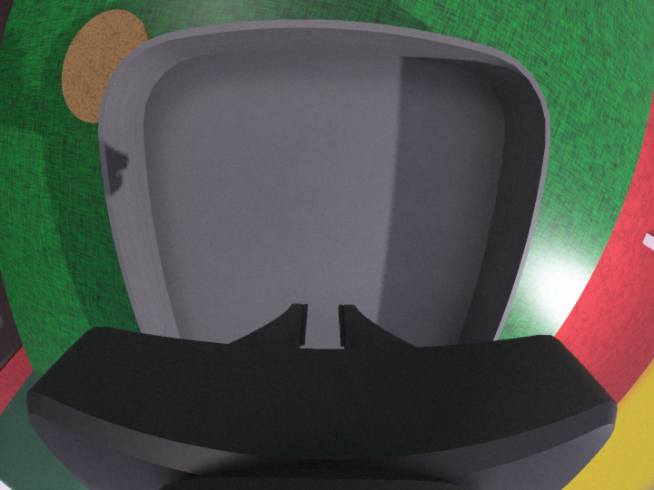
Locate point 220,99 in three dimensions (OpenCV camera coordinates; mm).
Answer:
(-67, -92, 166)

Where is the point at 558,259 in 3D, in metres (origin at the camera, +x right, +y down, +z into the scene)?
(0.222, 0.014, 0.229)

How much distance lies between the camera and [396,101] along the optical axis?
0.172 metres

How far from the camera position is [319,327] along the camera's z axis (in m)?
0.237

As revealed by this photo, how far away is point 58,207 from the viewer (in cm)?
18.6

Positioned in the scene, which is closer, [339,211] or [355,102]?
[355,102]

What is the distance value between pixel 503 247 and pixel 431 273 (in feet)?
0.195

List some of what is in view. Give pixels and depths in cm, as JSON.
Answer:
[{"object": "tray", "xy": [322, 180], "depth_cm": 19.1}, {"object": "coaster", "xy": [98, 59], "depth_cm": 14.2}]

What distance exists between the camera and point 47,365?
265 mm

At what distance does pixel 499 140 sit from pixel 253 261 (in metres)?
0.199

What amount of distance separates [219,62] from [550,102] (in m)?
0.245

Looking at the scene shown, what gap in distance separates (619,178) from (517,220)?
0.181 m

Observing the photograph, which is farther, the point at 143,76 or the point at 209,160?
the point at 209,160

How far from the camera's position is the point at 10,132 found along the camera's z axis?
15.3 centimetres

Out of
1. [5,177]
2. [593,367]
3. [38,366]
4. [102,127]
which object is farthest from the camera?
[593,367]

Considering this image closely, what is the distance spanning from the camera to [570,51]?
0.502ft

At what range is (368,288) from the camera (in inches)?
8.83

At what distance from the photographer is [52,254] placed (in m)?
0.203
